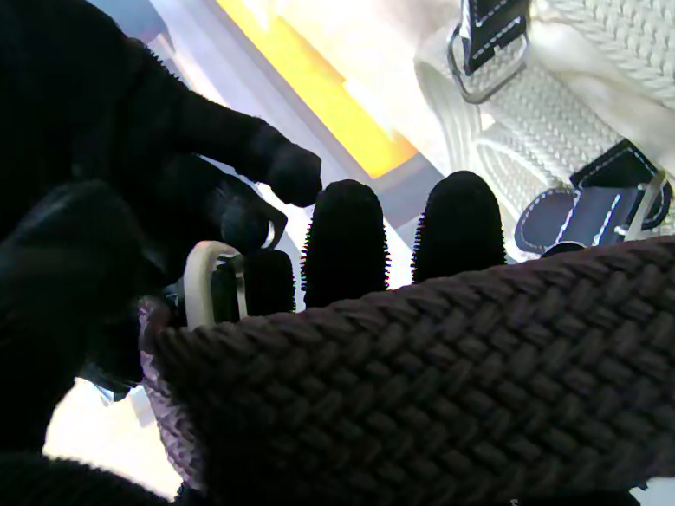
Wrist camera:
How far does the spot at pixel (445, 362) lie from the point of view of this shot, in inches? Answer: It's roughly 2.6 in from the lens.
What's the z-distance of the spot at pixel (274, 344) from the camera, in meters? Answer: The camera is 0.070 m from the spot at pixel (274, 344).
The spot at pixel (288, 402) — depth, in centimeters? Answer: 6.7 cm from the camera.
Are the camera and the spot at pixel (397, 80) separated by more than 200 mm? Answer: yes
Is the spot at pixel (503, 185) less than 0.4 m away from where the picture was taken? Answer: yes
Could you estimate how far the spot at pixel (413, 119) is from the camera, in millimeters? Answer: That's 499 mm.
